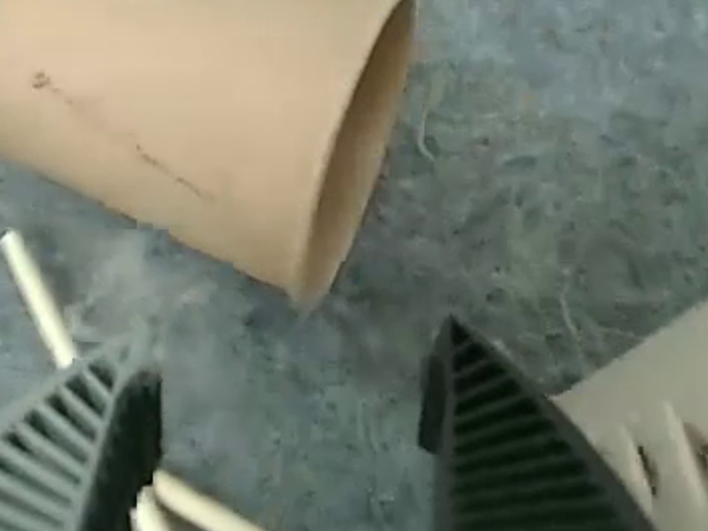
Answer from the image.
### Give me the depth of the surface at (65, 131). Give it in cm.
approx. 19.4 cm

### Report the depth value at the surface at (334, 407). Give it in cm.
approx. 22.0 cm

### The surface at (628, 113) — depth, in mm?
approx. 250 mm

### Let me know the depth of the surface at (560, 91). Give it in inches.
approx. 9.9 in

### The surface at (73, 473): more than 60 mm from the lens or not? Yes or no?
yes

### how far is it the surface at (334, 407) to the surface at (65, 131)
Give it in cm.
approx. 9.0 cm

